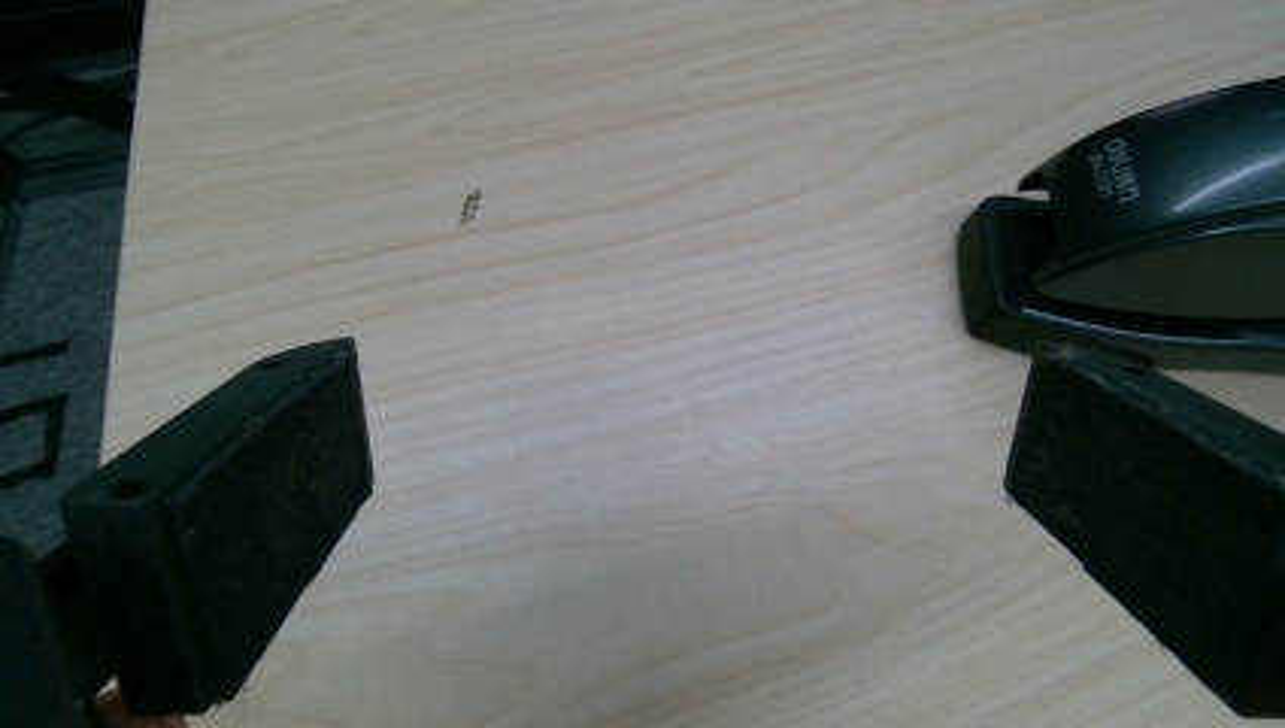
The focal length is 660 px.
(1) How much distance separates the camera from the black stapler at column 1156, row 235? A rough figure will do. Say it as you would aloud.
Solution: fifteen centimetres
